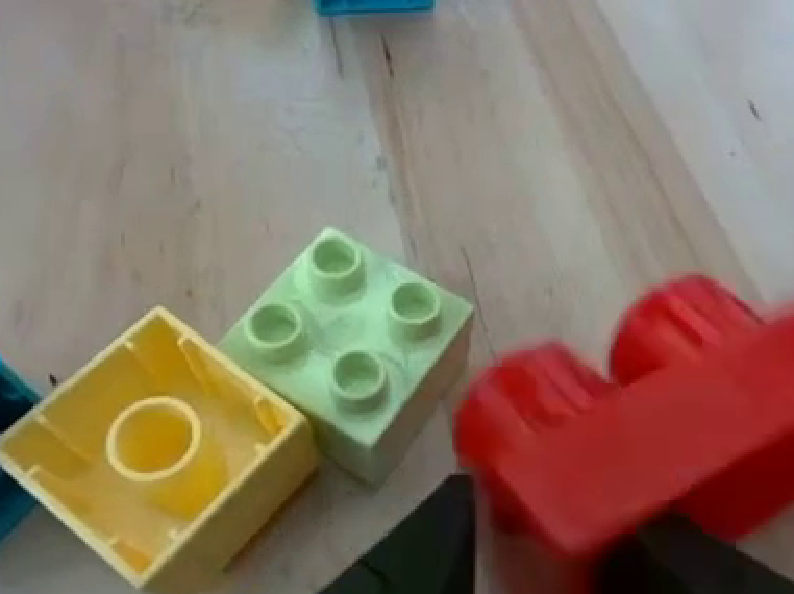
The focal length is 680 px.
> Compared to the red block @ [730, 419], is the small green block @ [351, 336] more to the left or to the right in this photo?
left
> Hey, can you tell me if the yellow plastic block @ [161, 451] is wider than 2 centimeters? Reply YES or NO.
YES
> To get the yellow plastic block @ [161, 451] over to the small green block @ [351, 336], would it have to go right or left in the image?
right
> can you tell me if the small green block @ [351, 336] is down or up from the yellow plastic block @ [161, 451] in the picture?
up
